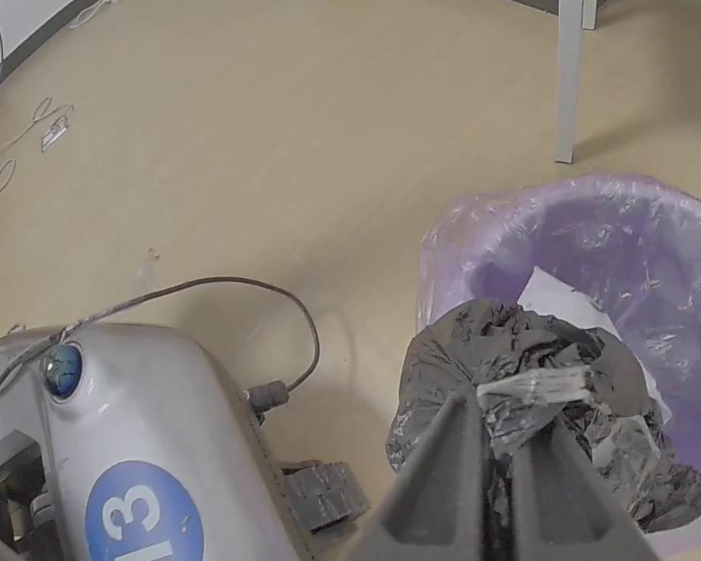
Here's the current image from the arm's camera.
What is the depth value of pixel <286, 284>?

I'd estimate 60.5 cm.

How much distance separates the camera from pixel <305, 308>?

Depth: 57.5 cm.

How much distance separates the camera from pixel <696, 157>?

About 42.2 cm from the camera.

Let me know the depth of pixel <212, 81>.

Roughly 94.2 cm from the viewpoint.

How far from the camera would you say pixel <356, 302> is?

54.9 cm or so.

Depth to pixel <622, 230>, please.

It's 24.8 cm away.

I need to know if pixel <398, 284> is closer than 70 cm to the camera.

Yes.

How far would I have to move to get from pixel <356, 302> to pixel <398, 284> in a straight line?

Roughly 5.9 cm.

